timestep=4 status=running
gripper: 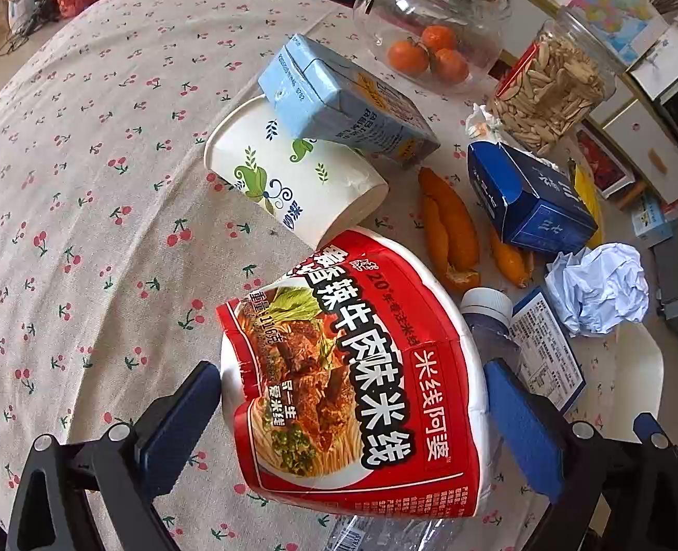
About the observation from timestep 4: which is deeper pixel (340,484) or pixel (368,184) pixel (368,184)
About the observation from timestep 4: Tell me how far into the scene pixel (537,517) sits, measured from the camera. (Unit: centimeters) around 15.8 centimetres
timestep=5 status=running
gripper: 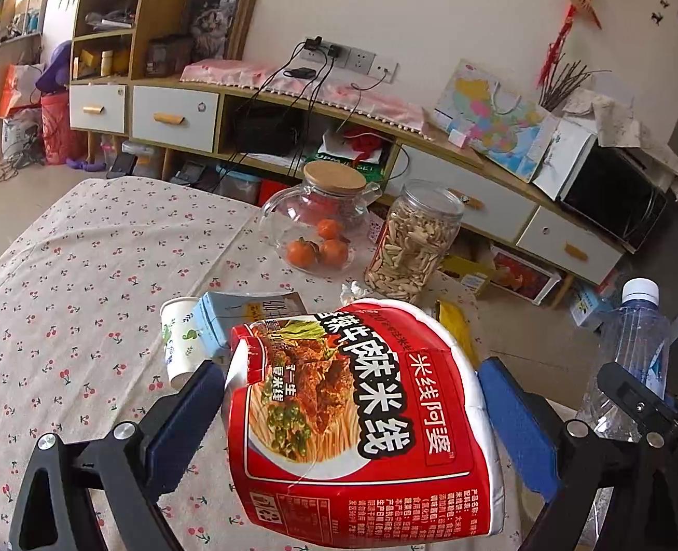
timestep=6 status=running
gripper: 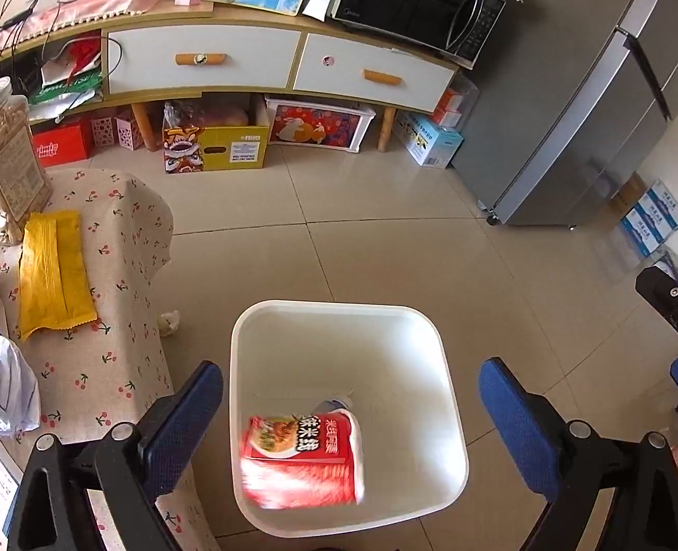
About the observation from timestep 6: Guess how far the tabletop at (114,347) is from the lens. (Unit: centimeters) around 19.8 centimetres
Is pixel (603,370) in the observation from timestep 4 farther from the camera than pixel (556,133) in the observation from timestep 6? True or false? false
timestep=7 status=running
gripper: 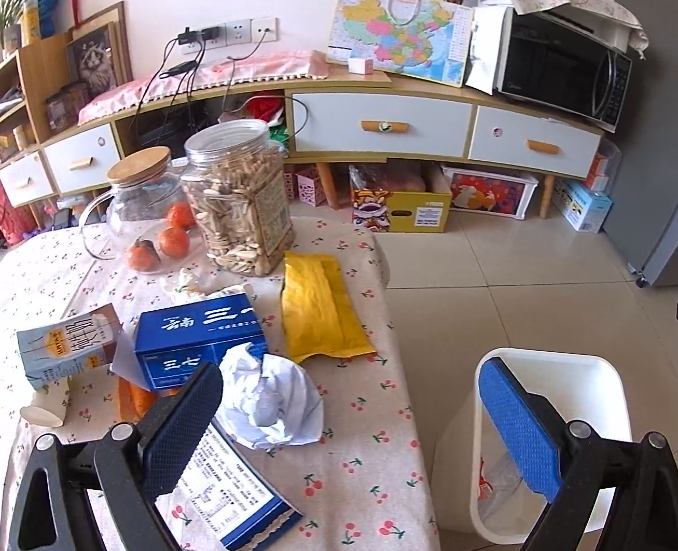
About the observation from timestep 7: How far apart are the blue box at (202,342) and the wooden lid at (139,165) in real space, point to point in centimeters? around 22.5 centimetres
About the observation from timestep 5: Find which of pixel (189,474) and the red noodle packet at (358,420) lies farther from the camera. pixel (189,474)
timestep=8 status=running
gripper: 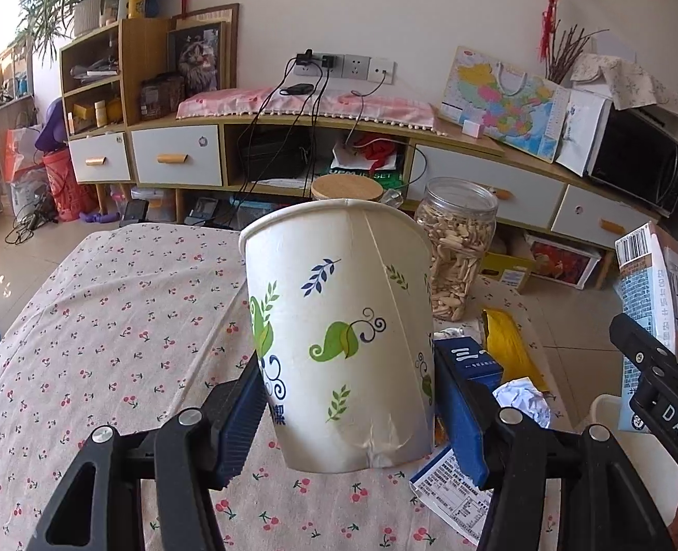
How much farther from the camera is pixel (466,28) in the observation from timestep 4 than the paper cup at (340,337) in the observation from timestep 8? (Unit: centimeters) 11.9 centimetres
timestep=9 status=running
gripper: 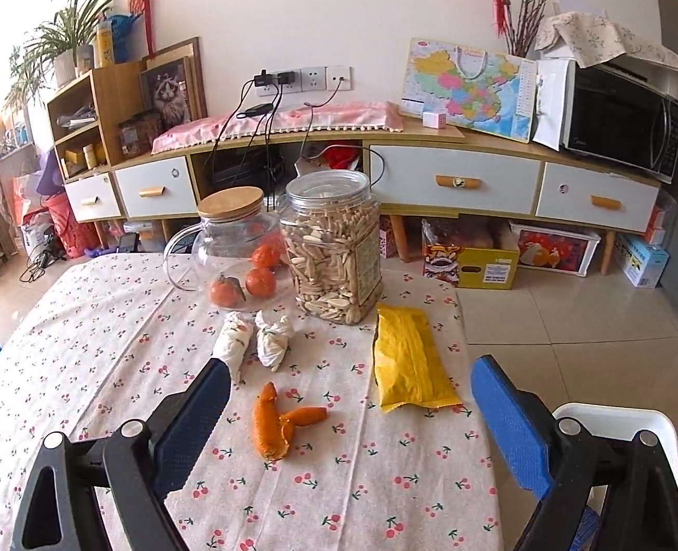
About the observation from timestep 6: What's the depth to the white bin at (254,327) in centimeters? around 30.9 centimetres
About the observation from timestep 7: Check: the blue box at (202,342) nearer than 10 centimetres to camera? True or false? false
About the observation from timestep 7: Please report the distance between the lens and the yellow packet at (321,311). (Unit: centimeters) around 29.1 centimetres
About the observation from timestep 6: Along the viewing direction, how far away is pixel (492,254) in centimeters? around 92.3 centimetres
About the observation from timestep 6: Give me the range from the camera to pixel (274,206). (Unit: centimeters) around 77.2 centimetres
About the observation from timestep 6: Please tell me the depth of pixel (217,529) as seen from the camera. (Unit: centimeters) around 36.1 centimetres
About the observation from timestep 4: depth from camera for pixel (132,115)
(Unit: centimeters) around 18.3 centimetres
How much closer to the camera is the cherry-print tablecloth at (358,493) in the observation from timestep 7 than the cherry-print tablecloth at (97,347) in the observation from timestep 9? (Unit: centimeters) 14.0 centimetres
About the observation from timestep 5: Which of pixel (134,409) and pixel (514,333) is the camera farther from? pixel (514,333)
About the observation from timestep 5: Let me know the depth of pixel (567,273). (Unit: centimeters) around 104.3 centimetres
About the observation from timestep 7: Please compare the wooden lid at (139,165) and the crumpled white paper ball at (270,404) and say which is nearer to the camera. the crumpled white paper ball
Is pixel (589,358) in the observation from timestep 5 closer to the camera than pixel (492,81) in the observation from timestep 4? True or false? false
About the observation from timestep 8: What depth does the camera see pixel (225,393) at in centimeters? around 8.7 centimetres
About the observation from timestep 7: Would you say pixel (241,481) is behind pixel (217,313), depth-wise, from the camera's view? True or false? false
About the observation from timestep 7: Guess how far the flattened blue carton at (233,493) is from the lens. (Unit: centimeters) around 17.5 centimetres
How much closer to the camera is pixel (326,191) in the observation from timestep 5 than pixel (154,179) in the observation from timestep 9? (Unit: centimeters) 54.3 centimetres
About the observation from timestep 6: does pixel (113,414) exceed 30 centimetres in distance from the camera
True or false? false
